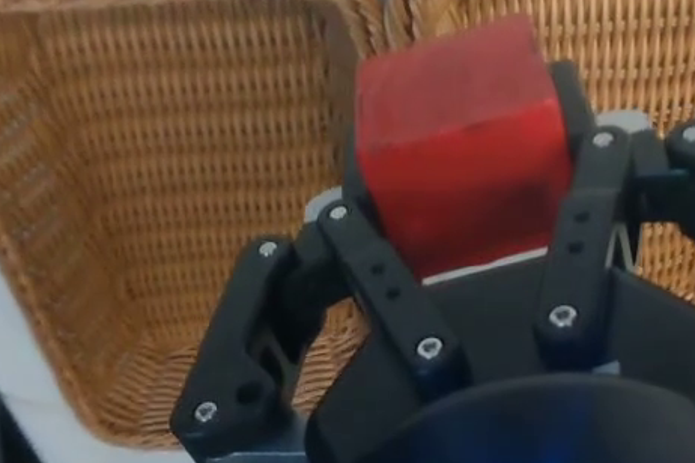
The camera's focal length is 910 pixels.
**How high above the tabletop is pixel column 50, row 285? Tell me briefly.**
Measured up from the tabletop, pixel column 50, row 285 is at 4.9 cm.

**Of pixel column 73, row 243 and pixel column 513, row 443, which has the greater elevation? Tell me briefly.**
The one that's higher is pixel column 513, row 443.

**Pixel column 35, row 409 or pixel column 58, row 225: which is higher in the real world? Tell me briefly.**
The one that's higher is pixel column 58, row 225.

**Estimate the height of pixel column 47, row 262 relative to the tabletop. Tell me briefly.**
Pixel column 47, row 262 is 4.7 cm above the tabletop.

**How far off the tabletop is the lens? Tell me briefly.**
The camera is 37.8 cm above the tabletop.

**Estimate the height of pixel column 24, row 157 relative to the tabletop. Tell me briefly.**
Measured up from the tabletop, pixel column 24, row 157 is at 3.4 cm.

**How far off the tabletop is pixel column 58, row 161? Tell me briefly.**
Relative to the tabletop, the height of pixel column 58, row 161 is 1.7 cm.

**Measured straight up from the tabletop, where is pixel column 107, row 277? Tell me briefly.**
Measured up from the tabletop, pixel column 107, row 277 is at 1.6 cm.

